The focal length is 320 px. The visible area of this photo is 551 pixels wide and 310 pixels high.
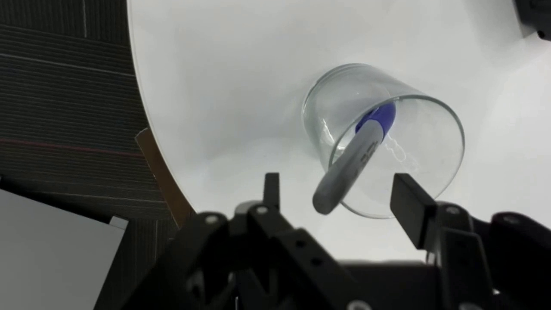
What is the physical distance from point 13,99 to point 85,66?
0.738 ft

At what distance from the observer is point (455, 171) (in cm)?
30.8

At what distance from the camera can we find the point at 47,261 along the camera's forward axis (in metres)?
0.888

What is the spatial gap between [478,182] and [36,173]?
1149mm

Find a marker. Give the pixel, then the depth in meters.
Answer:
[351, 166], 0.183 meters

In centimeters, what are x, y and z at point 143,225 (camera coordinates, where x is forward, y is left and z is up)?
(114.3, 48.7, -25.3)

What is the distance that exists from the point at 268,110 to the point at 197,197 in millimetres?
105

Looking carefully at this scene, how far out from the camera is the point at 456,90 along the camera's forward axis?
266 millimetres

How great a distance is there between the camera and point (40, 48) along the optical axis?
81.3 cm

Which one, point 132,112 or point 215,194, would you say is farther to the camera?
point 132,112

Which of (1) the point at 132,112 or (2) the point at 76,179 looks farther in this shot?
(2) the point at 76,179

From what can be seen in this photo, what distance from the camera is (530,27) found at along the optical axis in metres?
0.248

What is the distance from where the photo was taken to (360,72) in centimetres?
24.2

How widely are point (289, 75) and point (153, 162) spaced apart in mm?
740

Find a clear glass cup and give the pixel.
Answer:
(366, 91)

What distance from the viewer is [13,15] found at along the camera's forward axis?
77.1 cm

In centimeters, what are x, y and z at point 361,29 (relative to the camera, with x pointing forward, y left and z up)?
(23.1, -6.1, 9.2)

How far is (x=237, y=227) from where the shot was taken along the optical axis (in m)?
0.120

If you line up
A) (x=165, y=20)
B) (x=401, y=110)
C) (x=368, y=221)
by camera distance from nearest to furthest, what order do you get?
(x=165, y=20) → (x=401, y=110) → (x=368, y=221)
